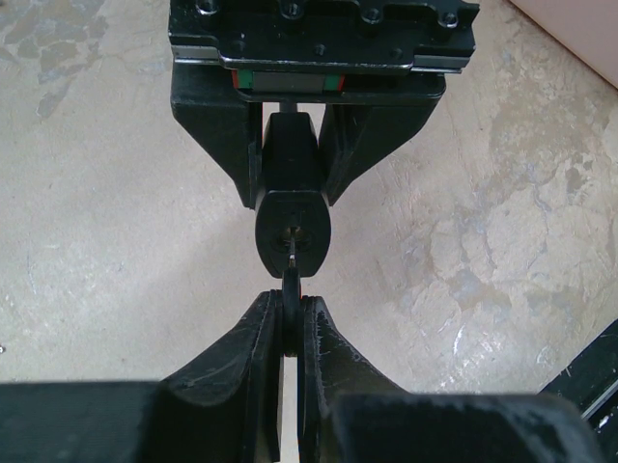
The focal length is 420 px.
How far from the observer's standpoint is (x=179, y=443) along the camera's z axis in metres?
0.04

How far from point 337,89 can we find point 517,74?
29.1 cm

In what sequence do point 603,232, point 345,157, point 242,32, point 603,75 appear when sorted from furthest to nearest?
point 603,75 → point 603,232 → point 345,157 → point 242,32

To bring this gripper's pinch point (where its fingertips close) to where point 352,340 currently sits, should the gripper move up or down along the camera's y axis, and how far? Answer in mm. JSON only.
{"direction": "down", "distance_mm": 48}

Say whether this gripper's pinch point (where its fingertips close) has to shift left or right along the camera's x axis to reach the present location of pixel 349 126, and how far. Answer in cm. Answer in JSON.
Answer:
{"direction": "right", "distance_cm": 1.9}

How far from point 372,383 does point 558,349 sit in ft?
0.91

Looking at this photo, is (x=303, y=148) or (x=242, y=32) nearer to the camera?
(x=242, y=32)

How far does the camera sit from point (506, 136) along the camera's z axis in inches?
12.73

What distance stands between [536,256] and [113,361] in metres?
0.30

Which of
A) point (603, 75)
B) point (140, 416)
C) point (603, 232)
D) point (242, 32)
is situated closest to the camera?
point (140, 416)

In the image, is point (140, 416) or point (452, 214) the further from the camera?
point (452, 214)

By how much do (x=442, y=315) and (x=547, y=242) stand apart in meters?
0.10

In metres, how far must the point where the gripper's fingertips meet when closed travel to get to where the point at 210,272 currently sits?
0.15

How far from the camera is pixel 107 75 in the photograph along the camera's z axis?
31.2cm

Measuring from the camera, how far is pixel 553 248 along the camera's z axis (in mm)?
304

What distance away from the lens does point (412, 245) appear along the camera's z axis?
297 mm

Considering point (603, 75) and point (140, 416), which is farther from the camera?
point (603, 75)

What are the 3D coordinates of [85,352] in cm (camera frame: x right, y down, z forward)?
(-14.3, 7.7, 26.5)

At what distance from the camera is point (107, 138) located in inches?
11.80

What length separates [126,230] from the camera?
285 millimetres

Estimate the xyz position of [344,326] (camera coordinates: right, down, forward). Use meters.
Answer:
(0.024, 0.064, 0.280)

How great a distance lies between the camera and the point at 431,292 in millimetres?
290

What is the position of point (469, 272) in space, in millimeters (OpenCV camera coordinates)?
(116, 29, 295)

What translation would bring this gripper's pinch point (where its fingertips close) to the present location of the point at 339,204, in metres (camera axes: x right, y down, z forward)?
(0.027, -0.045, 0.152)

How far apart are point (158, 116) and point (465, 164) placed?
233 millimetres

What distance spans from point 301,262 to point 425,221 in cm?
15.7

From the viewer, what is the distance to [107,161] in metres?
0.30
